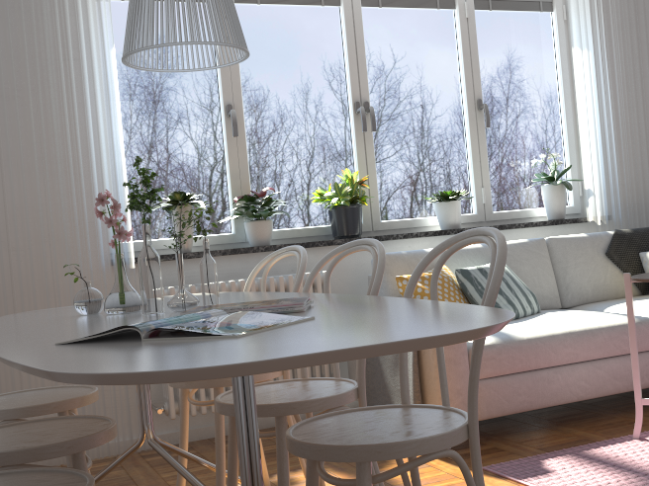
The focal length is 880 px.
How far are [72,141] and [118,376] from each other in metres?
3.19

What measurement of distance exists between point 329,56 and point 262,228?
114 cm

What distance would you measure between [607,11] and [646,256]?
156 cm

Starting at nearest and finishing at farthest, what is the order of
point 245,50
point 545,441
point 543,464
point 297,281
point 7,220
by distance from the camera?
point 245,50 < point 297,281 < point 543,464 < point 545,441 < point 7,220

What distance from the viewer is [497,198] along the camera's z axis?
5.39 meters

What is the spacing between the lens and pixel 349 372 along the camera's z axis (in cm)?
449

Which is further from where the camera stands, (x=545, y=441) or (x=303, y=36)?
(x=303, y=36)

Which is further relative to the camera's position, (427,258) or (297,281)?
(297,281)

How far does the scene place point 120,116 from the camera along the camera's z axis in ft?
13.9

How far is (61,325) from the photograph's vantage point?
7.16 ft

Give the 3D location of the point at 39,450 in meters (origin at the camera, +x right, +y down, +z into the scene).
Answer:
(-0.64, 0.47, 2.00)

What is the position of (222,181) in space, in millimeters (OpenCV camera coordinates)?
(-551, -334, 4750)

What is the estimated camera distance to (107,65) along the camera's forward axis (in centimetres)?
424

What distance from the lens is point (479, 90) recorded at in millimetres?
5325

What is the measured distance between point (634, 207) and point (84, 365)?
15.5ft

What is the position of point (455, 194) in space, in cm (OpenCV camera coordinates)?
(75, -28, 498)

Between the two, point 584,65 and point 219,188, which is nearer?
point 219,188

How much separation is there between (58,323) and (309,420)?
724mm

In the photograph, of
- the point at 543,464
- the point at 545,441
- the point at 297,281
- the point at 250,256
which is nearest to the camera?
the point at 297,281

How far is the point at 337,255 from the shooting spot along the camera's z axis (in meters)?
2.70

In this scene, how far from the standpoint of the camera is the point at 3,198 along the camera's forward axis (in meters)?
4.03

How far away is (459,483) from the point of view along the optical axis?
3183mm

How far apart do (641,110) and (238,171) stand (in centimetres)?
257
